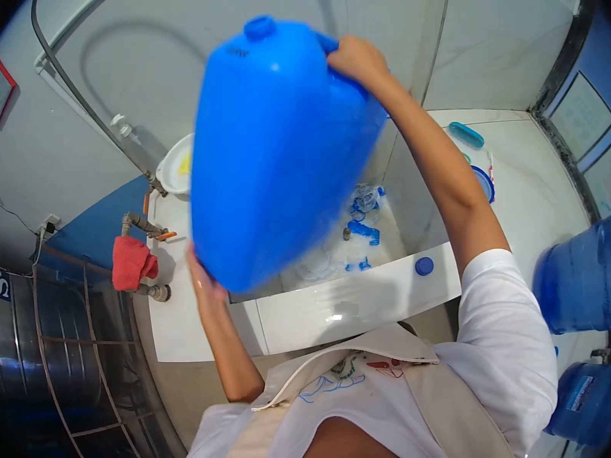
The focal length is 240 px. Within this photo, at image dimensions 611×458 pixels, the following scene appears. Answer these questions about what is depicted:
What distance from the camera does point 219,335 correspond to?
1.160 feet

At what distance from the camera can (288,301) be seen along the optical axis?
0.481 metres

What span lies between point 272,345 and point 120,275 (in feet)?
1.174

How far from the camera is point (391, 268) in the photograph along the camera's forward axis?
18.84 inches

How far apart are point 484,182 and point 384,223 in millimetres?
477

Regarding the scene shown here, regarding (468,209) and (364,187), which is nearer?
(468,209)

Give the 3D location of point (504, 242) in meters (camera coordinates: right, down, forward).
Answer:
(0.220, 0.015, 0.191)

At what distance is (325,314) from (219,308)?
21.2 cm

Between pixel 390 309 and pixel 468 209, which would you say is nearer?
pixel 468 209

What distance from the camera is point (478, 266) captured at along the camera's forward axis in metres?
0.177

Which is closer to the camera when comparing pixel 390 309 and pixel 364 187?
pixel 390 309

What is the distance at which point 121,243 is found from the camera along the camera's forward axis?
0.397 m

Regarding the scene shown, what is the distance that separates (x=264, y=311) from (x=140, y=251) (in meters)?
0.308

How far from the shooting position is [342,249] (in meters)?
0.906

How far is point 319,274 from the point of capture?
88.3 cm

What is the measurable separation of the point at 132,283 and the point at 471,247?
0.565 meters

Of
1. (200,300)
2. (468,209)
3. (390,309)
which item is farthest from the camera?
(390,309)

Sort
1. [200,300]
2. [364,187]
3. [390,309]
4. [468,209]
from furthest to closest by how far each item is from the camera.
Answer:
[364,187] → [390,309] → [200,300] → [468,209]

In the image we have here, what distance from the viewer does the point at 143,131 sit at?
0.542 meters

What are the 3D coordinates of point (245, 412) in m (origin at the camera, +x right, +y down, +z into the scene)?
(-0.073, 0.216, 0.209)

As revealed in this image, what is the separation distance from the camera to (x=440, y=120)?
0.590m

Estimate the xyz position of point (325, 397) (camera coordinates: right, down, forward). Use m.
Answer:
(0.020, 0.180, 0.203)

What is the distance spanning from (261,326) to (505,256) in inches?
18.23
